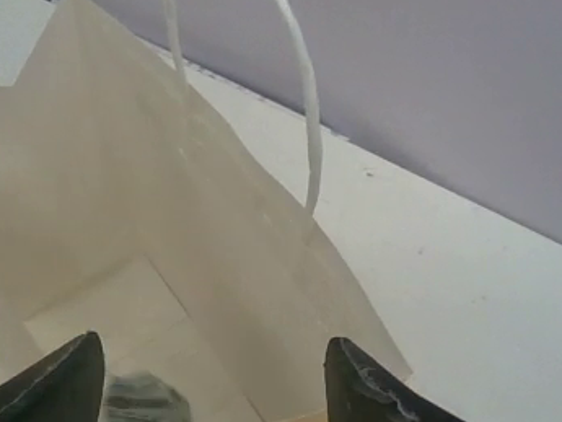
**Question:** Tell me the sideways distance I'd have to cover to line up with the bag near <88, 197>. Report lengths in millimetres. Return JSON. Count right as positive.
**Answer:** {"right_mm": -90}

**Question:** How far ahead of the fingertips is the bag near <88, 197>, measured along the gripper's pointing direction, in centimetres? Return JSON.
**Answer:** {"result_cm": 21.1}

